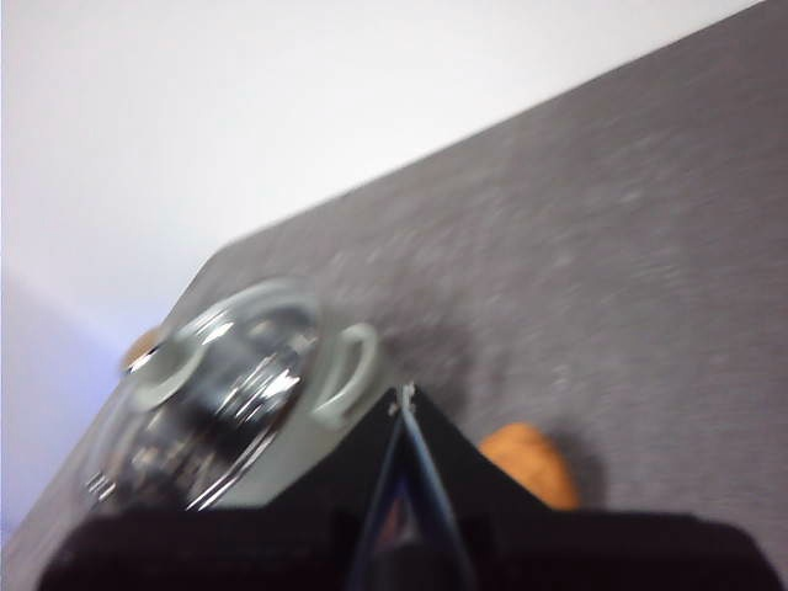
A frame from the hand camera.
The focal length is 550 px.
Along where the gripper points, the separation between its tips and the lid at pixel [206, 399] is 31.1 centimeters.
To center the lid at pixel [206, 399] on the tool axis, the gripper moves 17.4 centimeters to the left and 19.4 centimeters down.
